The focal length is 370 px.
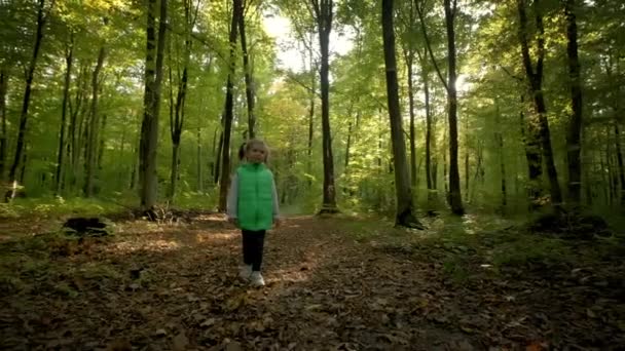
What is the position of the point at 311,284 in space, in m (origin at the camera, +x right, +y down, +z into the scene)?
(-0.01, 1.42, 4.82)

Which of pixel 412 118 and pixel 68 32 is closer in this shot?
pixel 68 32

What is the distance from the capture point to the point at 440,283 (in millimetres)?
4770

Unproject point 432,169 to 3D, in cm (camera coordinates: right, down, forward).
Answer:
(1088, -51, 3372)

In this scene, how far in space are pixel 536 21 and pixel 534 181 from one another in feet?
16.2

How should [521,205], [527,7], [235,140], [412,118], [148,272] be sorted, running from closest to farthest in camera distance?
[148,272] < [527,7] < [521,205] < [412,118] < [235,140]

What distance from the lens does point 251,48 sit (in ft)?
64.4

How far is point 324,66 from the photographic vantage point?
1684 cm

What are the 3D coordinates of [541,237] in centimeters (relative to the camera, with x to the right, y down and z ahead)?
(450, 122, 731)

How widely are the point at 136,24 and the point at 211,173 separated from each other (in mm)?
28574

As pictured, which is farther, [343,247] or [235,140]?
[235,140]

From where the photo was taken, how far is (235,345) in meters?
3.08

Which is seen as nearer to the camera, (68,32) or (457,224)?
(457,224)

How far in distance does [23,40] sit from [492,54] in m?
16.4

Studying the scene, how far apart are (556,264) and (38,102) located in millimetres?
24628

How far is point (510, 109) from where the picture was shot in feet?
63.2

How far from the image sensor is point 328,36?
16922mm

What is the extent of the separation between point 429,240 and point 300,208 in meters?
19.4

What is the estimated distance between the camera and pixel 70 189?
81.8 ft

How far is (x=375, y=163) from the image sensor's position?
27.6 meters

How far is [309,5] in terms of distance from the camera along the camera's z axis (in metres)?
19.9

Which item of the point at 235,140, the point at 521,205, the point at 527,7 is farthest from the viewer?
the point at 235,140

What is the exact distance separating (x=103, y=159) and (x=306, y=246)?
116 ft
